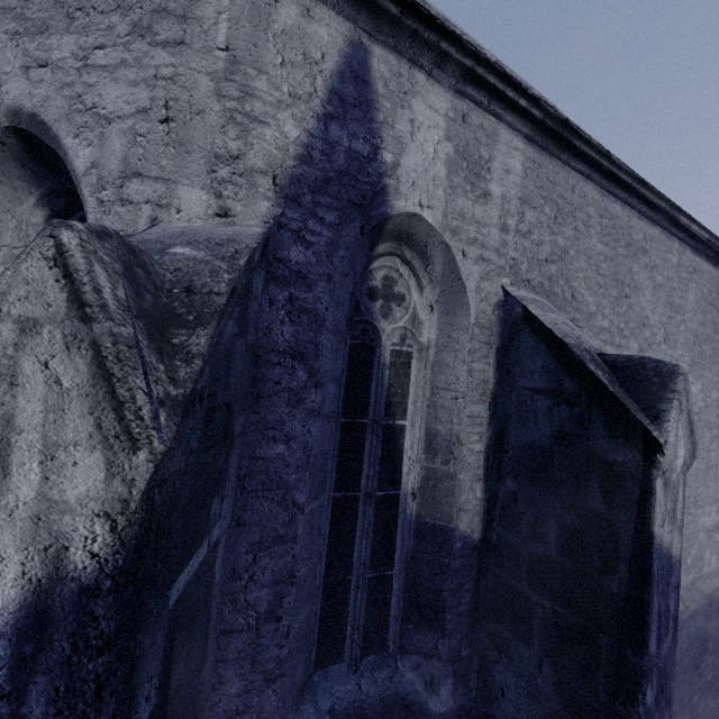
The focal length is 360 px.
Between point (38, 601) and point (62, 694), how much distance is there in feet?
0.76

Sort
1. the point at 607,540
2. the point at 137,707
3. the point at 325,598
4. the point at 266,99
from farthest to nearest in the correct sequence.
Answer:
the point at 325,598 > the point at 607,540 > the point at 266,99 > the point at 137,707

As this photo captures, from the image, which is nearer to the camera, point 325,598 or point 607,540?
point 607,540

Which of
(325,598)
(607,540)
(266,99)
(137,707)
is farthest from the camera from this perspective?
(325,598)

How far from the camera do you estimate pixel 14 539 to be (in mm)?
880

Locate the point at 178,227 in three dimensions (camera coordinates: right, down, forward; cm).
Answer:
(-98, -72, 195)

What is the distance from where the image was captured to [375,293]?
2951 mm

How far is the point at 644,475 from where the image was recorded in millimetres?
2299

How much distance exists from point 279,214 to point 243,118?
0.57 meters

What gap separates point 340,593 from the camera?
2811 mm

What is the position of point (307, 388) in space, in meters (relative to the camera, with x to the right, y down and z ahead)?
(-0.34, 0.19, 2.35)

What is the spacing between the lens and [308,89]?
7.65ft

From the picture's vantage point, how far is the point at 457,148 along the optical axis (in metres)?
2.99

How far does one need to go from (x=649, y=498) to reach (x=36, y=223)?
15.1 feet

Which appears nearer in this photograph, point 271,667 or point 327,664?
point 271,667

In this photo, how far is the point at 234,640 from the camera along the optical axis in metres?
2.13

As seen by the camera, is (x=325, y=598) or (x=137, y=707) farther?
(x=325, y=598)

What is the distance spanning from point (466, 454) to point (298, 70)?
3066mm

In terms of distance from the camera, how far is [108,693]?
0.91m

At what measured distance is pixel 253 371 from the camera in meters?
2.17

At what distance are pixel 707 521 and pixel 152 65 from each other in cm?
885

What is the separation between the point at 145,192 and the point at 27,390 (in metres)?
1.57

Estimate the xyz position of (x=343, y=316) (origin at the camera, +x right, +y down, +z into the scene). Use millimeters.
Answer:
(-121, -322, 2674)
